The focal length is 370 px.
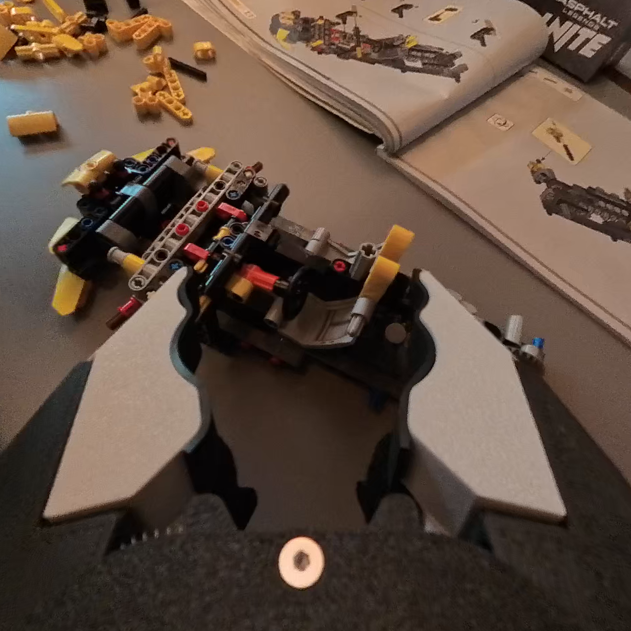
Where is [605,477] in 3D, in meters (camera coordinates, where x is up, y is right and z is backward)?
(-0.028, 0.050, -0.065)

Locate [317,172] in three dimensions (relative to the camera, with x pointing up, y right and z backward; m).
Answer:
(0.091, 0.001, -0.231)

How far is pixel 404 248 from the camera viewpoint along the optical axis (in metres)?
0.133

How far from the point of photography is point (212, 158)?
216 millimetres

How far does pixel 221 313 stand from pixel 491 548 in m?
0.136

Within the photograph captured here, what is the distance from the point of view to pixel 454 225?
0.226 m

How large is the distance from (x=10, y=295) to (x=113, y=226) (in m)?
0.062

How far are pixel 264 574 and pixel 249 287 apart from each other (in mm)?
114

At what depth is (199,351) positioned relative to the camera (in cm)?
10.9

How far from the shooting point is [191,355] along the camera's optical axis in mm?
103

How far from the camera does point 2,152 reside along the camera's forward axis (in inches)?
8.11

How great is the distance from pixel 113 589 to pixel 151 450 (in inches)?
0.94

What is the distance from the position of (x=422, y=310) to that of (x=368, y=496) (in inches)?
3.52

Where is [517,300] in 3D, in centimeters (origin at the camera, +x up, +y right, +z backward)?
(0.9, 11.2, -20.8)

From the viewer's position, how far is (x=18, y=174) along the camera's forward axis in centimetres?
20.0

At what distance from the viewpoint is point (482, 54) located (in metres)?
0.265

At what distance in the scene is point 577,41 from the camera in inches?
11.85
